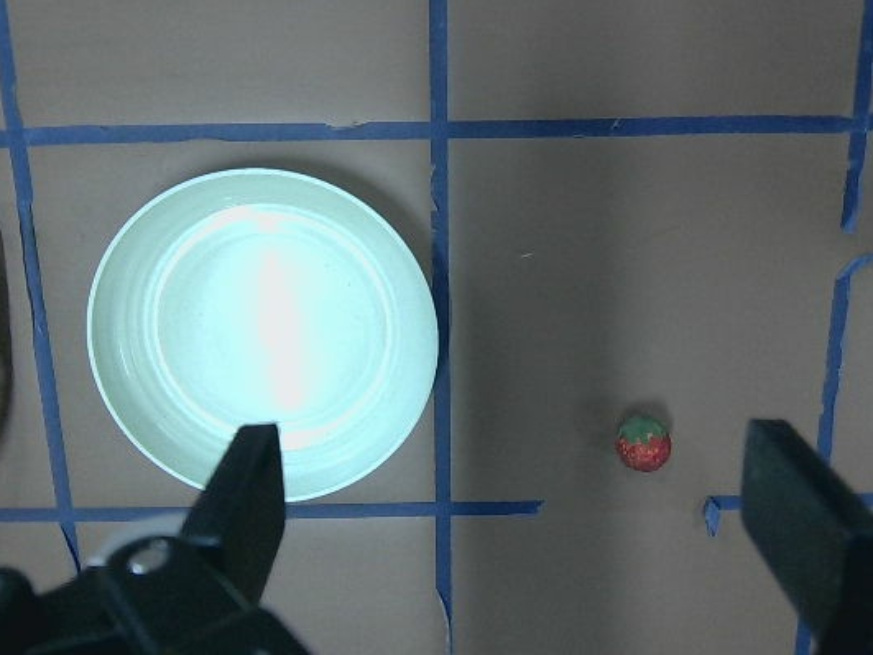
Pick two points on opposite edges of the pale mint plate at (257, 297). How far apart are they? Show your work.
Real span ≈ 19.8 cm
Opposite edges: (88, 307), (436, 356)
Apparent span = √((436 − 88)² + (356 − 307)²) = 351 px
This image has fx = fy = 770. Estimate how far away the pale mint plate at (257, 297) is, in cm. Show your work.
Depth = focal length × real span / apparent span = 770 × 19.8 / 351 = 43.4 cm
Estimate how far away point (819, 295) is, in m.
0.457
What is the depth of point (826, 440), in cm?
47.8
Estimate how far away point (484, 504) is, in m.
0.484
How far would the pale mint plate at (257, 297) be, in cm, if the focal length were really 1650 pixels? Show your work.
Depth = focal length × real span / apparent span = 1650 × 19.8 / 351 = 93.1 cm
